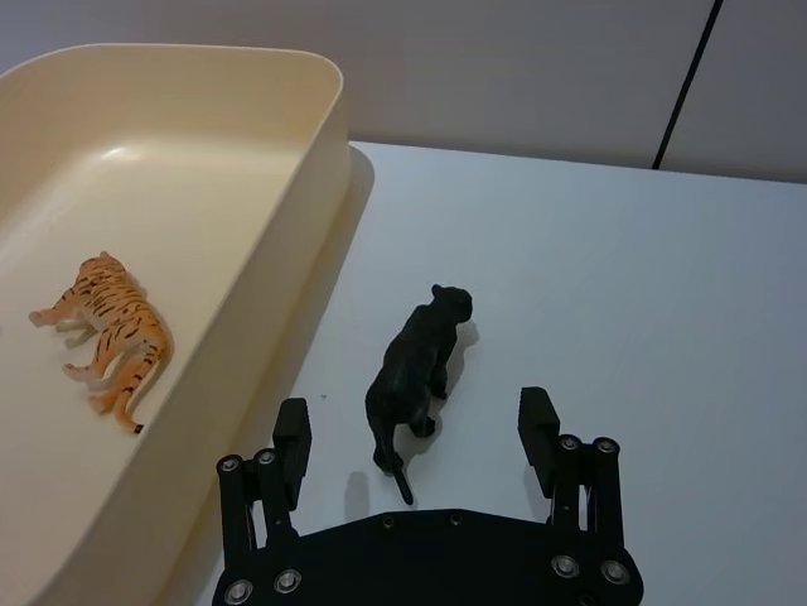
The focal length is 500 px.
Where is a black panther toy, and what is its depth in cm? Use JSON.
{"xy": [418, 361], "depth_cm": 21.1}
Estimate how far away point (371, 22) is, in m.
0.323
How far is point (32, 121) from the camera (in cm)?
35.2
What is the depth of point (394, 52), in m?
0.336
